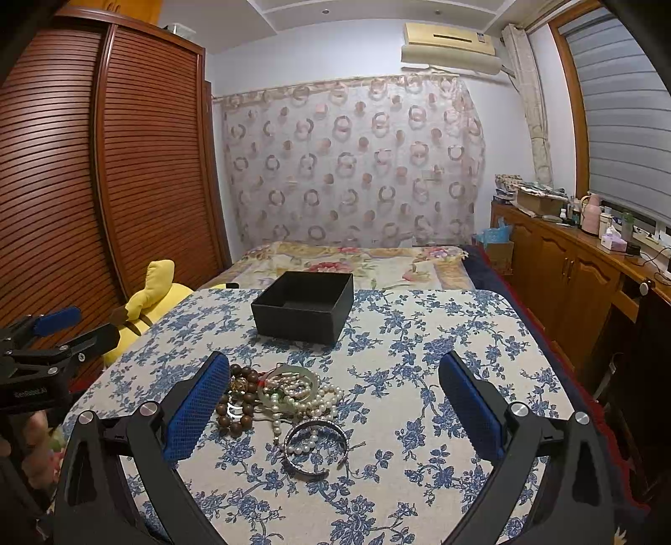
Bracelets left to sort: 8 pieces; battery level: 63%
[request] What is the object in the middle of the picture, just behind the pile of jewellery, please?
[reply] A black open box
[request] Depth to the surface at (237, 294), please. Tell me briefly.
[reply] The distance from the camera to the surface at (237, 294) is 529 millimeters.
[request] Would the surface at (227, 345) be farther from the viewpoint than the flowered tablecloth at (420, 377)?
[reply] yes
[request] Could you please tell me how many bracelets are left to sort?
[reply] There are 8 pieces left to sort.
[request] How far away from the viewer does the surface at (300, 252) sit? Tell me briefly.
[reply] The surface at (300, 252) lies at roughly 1548 millimeters from the camera.
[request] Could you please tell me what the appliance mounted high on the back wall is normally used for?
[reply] It is an air conditioner, normally used to cool the air in a room.
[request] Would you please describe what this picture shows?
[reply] A gripper's jaws reach over a blue-and-white floral cloth holding a pile of beads and bangles and a black open box, in a bedroom with wooden cabinets and a patterned curtain.
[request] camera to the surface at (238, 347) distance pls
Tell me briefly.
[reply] Measured from the camera, the surface at (238, 347) is 364 millimeters away.
